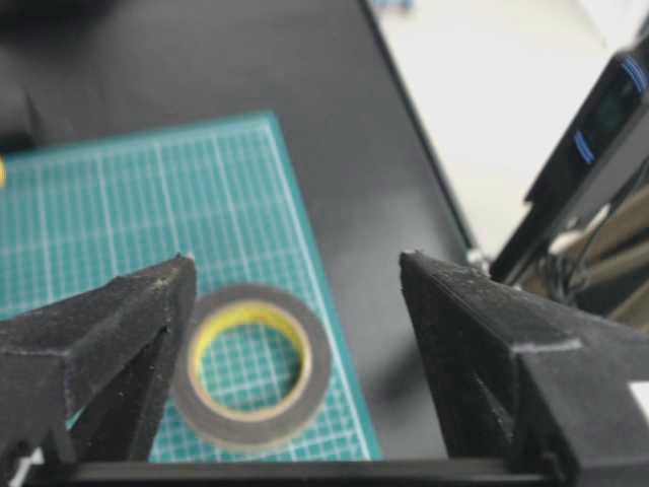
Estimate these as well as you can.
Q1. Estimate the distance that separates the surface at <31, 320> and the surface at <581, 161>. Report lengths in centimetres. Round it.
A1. 32 centimetres.

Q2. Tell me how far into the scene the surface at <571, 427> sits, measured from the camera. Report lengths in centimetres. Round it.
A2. 8 centimetres.

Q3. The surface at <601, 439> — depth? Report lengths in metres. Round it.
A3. 0.08 metres.

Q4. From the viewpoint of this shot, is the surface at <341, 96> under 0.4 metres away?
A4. No.

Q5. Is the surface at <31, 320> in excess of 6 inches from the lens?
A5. No.

